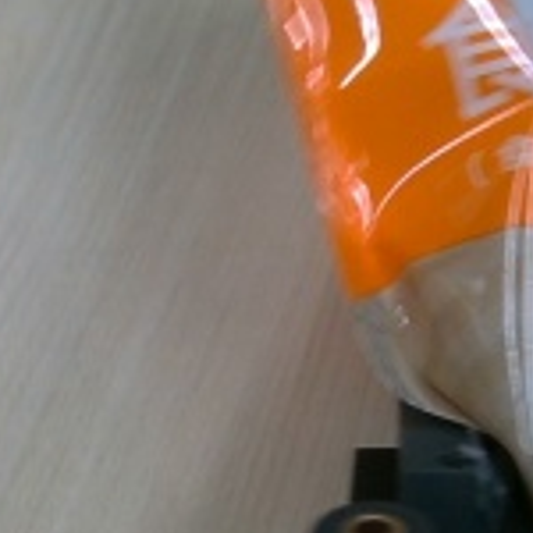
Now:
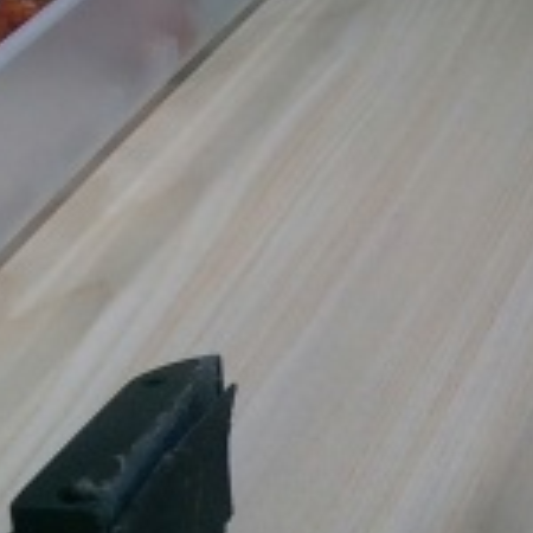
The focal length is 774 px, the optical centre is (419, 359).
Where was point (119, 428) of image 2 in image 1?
on the gripper
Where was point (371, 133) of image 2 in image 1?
[0, 348]
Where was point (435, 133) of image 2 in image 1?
[125, 329]
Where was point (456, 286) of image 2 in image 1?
out of view
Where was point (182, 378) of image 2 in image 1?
on the gripper
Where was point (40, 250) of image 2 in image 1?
out of view
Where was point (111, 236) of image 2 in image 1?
out of view
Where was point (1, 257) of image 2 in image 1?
out of view
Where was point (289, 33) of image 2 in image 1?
out of view
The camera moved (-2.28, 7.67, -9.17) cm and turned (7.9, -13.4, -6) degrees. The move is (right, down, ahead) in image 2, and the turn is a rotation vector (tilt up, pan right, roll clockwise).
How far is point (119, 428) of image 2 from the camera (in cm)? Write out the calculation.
Same point in image 1: it moves with the camera, so can't triangulate
Estimated depth ≈ 7.8 cm
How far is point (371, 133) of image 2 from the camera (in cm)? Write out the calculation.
Same point in image 1: (0, 348)
Lens distortion: small
Without the rotation = (0, 348) rotated by (-7.9, 13.4, 6) degrees = (208, 420)
Disparity in y = 420 - 133 = 287 px
Pixels from centre = 420 - 359 = 61 px
Depth = (focal length × move down - pixels from centre × move ahead) / disparity = (774 × 7.67 - 61 × (-9.17)) / 287 = (5936.58 - (-559.37)) / 287 = 6495.95 / 287 = 22.6 cm
